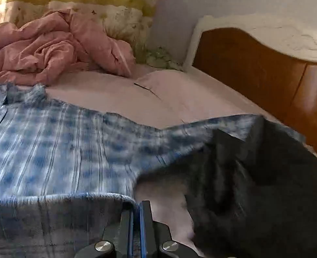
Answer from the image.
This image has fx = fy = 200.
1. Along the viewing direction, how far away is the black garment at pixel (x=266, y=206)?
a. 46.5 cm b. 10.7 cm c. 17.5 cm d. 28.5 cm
c.
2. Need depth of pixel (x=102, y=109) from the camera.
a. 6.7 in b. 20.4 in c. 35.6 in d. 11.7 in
b.
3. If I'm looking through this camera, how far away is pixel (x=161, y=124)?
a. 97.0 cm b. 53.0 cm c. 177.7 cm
b.
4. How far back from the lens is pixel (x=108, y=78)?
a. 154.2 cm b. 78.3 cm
b.
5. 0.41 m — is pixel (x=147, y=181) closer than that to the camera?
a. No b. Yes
b.
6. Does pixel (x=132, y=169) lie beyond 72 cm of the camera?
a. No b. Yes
a.
